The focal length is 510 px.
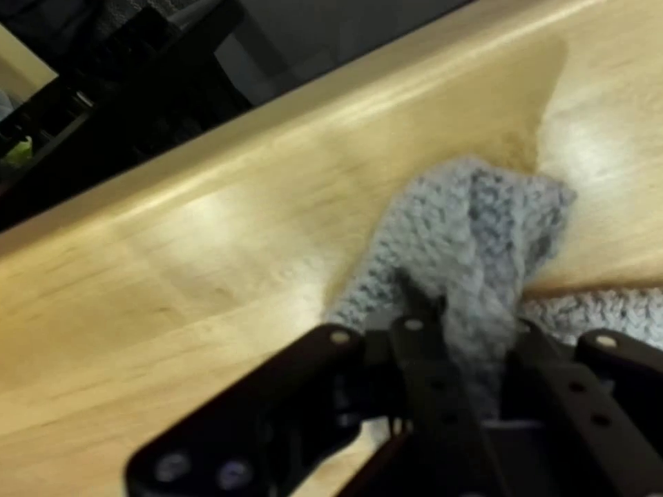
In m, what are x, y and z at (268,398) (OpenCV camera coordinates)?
(-0.012, 0.029, 0.097)

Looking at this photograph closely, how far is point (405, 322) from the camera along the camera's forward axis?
0.128 meters

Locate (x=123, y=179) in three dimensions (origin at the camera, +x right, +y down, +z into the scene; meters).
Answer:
(-0.078, -0.026, 0.193)

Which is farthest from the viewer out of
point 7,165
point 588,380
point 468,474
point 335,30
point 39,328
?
point 335,30

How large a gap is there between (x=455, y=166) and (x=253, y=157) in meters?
0.061

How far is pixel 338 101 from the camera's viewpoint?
14.5cm

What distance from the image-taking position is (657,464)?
7.3 centimetres

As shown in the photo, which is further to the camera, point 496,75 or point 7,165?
point 7,165

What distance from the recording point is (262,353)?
208mm

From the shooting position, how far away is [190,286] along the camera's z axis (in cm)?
18.8

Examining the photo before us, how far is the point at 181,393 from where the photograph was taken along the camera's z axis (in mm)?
227

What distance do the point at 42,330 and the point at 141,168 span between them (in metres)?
0.081

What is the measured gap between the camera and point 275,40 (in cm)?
109.4

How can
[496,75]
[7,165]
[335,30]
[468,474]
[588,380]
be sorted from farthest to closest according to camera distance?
[335,30], [7,165], [496,75], [588,380], [468,474]

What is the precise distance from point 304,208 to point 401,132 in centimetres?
4.0

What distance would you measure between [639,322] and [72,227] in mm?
196

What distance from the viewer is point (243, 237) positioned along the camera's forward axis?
17.2cm

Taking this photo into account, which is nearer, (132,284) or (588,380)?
(588,380)

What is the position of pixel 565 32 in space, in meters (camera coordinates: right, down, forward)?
(0.058, -0.054, 0.125)

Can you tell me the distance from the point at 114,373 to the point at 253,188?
0.387 ft

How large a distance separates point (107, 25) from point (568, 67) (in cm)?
117.2

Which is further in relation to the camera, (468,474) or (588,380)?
(588,380)

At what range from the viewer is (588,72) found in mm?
130
